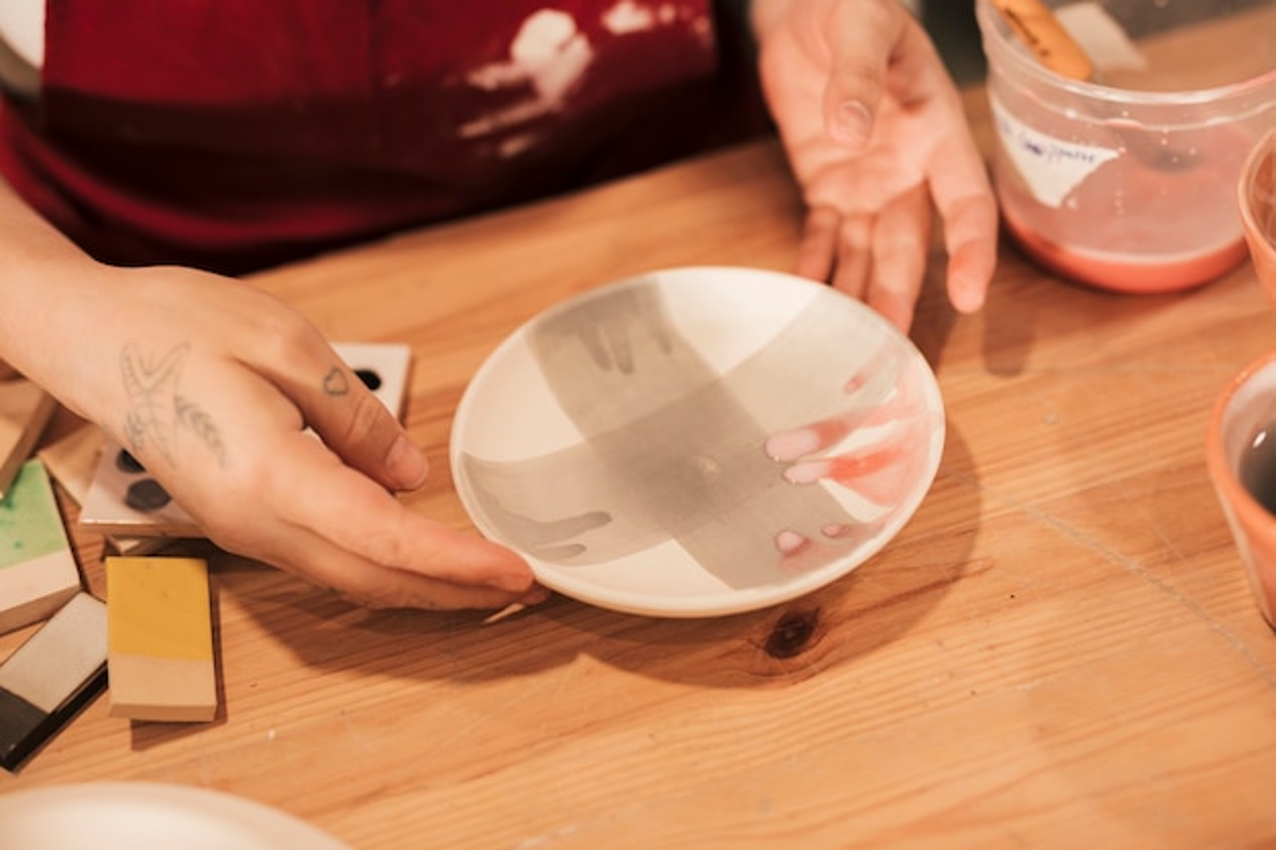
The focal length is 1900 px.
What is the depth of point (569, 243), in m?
0.770
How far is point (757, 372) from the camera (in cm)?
70.2
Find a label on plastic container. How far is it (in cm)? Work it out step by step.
Location: (1046, 157)
Edges: (993, 117), (1083, 180)
Span in pixels = sqrt((1083 - 993)^2 + (180 - 117)^2) = 110 px
Real span: about 4.0 cm
Distance from the camera = focal length * real span / span in pixels = 1900 * 4.0 / 110 = 69.1 cm
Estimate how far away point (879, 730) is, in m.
0.593
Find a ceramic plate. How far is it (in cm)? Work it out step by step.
Location: (700, 439)
Edges: (451, 459), (940, 422)
Span in pixels = sqrt((940 - 451)^2 + (459 - 422)^2) = 490 px
Real span: about 17.4 cm
Distance from the camera = focal length * real span / span in pixels = 1900 * 17.4 / 490 = 67.5 cm
